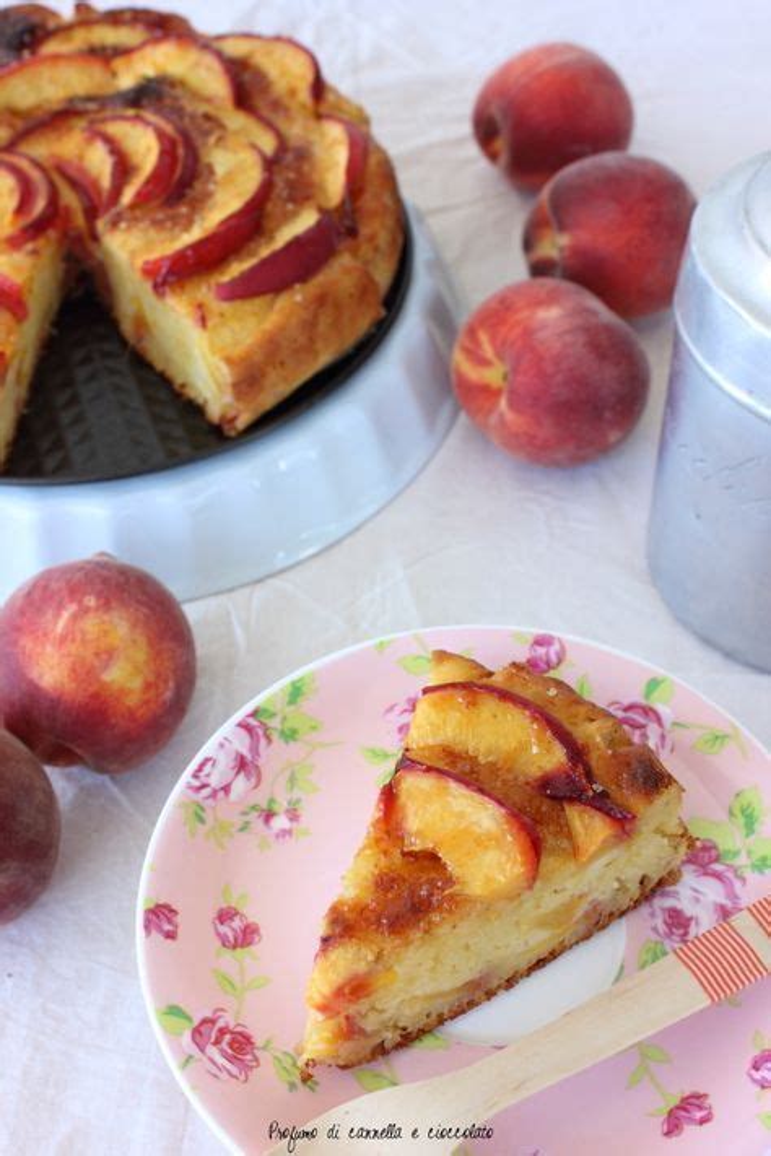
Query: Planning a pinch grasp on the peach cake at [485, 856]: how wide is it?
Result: 2.4 in
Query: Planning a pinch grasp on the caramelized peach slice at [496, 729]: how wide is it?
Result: 0.7 in
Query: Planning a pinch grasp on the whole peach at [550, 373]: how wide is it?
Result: 2.4 in
